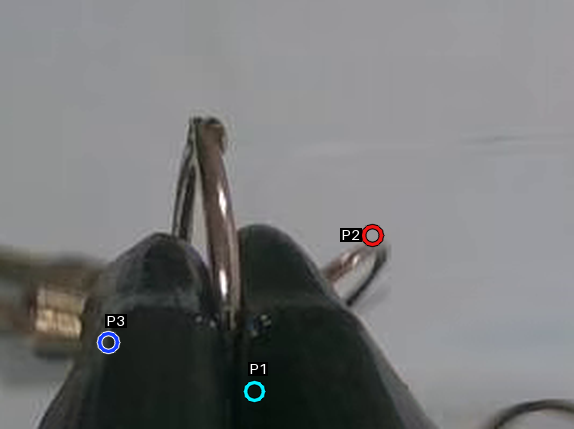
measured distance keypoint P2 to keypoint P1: 7.6 cm
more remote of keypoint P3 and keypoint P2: keypoint P2
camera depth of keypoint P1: 7.1 cm
